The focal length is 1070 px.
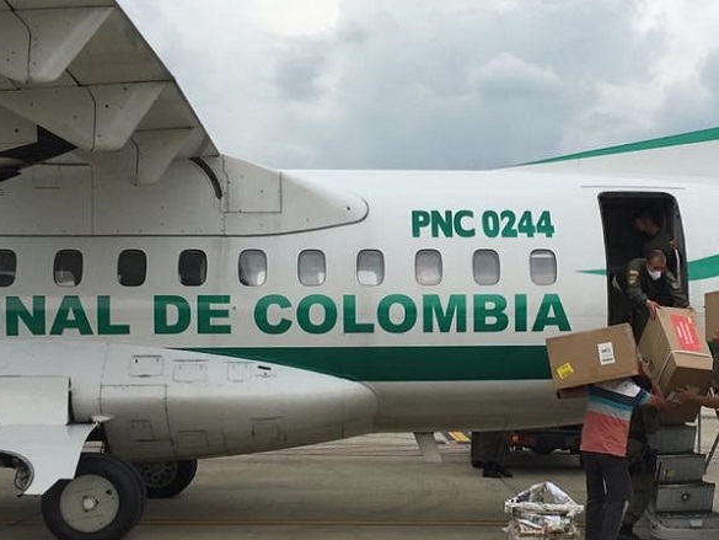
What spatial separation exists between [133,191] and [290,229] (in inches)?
61.1

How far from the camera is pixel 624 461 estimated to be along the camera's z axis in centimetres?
832

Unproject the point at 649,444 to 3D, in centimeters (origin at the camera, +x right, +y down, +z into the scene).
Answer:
(267, 161, 956)

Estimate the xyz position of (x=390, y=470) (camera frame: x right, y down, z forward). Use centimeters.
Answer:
(47, 306, 1622)

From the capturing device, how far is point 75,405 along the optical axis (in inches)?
392

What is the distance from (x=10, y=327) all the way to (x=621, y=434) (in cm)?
574

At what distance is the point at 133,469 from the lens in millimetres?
9938

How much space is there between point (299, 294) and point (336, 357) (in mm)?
697

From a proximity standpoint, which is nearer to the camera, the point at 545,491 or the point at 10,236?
the point at 545,491

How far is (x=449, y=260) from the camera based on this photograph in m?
10.4

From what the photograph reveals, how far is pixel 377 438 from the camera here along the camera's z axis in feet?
78.3

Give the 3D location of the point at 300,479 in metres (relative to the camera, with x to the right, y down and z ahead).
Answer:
(-0.82, 2.94, 15.12)

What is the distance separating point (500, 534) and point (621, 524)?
1529 mm

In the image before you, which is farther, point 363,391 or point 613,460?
point 363,391

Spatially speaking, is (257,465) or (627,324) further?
(257,465)

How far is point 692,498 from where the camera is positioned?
9.59 meters

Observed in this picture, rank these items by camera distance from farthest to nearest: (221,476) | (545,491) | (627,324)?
(221,476)
(627,324)
(545,491)

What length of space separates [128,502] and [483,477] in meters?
6.69

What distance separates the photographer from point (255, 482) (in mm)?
14780

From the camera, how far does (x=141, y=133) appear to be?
1021cm

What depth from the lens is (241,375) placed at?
33.1ft

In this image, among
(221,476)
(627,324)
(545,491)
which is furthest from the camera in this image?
(221,476)

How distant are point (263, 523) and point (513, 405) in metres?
2.85
